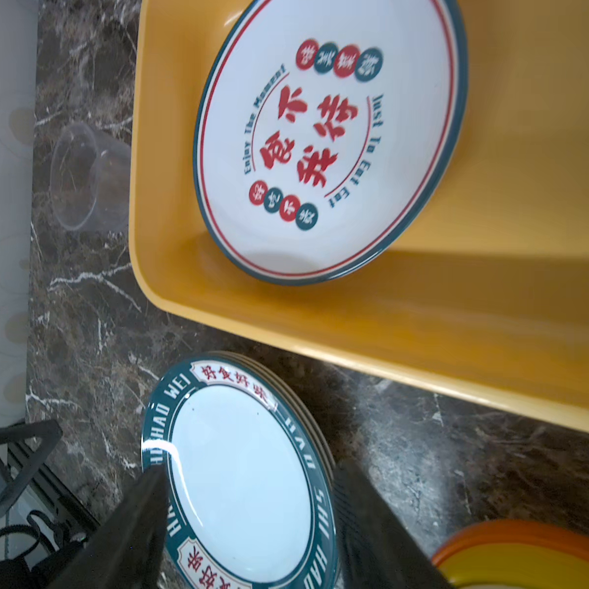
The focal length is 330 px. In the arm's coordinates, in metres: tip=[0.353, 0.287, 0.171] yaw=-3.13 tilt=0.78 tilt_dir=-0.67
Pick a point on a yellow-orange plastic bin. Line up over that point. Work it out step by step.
Yellow-orange plastic bin: pixel (541, 303)
Going straight down, the gripper lands at: (390, 371)
Gap right in the picture ≈ 0.076 m
Gap up in the picture ≈ 0.043 m
Picture right, in the arm's axes = (cos(yaw), sin(yaw)) = (cos(-3.13), sin(-3.13)) = (-1.000, -0.012)
Picture up, in the arm's axes = (-sin(yaw), cos(yaw)) = (0.012, -1.000)
Move = gap right * picture right + gap up * picture up = 0.076 * (-1.000, -0.012) + 0.043 * (0.012, -1.000) = (-0.075, -0.044) m
Target = tip + move = (0.353, 0.287) + (-0.075, -0.044) = (0.278, 0.243) m
Distance to move = sqrt((-0.075)^2 + (-0.044)^2) = 0.087 m
Already lined up (within 0.02 m)? 0.087 >= 0.02, so no
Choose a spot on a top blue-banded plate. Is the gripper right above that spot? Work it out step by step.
Top blue-banded plate: pixel (250, 516)
Going straight down, the gripper lands at: (390, 371)
Gap right in the picture ≈ -0.112 m
Gap up in the picture ≈ -0.130 m
Picture right, in the arm's axes = (cos(yaw), sin(yaw)) = (cos(-3.13), sin(-3.13)) = (-1.000, -0.012)
Picture up, in the arm's axes = (-sin(yaw), cos(yaw)) = (0.012, -1.000)
Move = gap right * picture right + gap up * picture up = -0.112 * (-1.000, -0.012) + (-0.130) * (0.012, -1.000) = (0.110, 0.131) m
Target = tip + move = (0.353, 0.287) + (0.110, 0.131) = (0.463, 0.418) m
Distance to move = sqrt(0.110^2 + 0.131^2) = 0.171 m
Lined up (within 0.02 m)? 0.171 >= 0.02, so no
